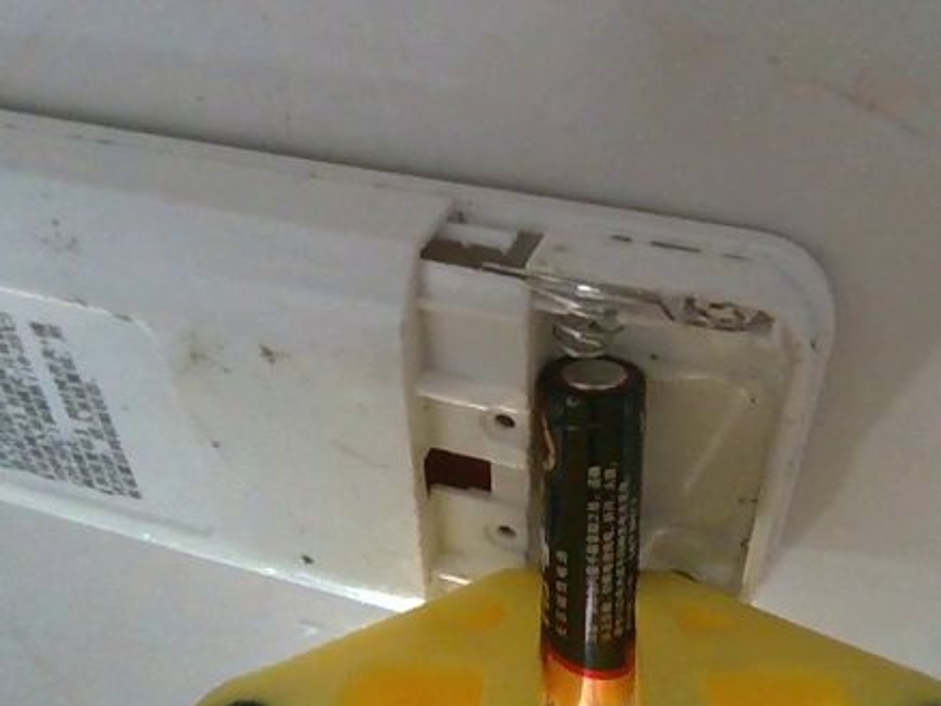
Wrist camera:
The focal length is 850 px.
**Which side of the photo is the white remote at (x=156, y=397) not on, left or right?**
Right

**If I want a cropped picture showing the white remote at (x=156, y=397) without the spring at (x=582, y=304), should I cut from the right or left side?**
Right

